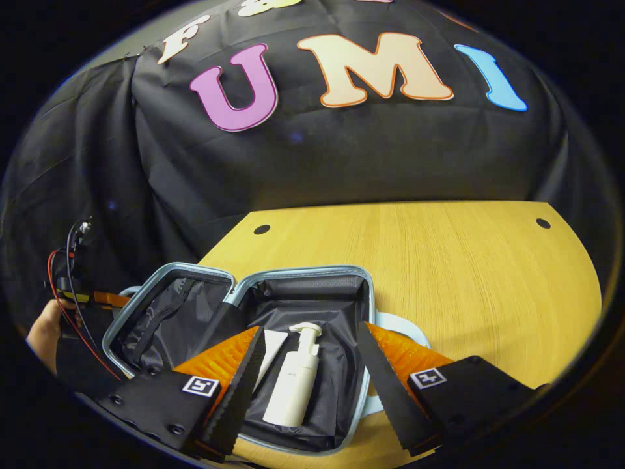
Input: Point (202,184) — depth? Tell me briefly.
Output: 0.738 meters.
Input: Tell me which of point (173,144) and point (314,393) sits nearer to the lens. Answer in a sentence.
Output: The closer one is point (314,393).
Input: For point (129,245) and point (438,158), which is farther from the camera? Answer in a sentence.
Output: That's point (129,245).
